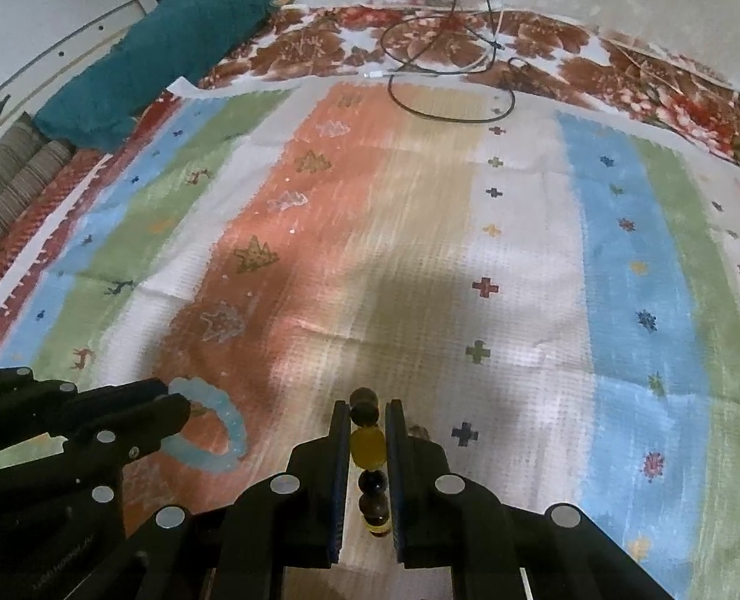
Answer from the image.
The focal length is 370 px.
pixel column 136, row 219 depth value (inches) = 14.2
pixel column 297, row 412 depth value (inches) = 8.8
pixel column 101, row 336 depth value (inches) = 10.6
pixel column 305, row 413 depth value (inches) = 8.8
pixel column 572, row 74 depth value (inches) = 18.7
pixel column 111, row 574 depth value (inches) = 1.6
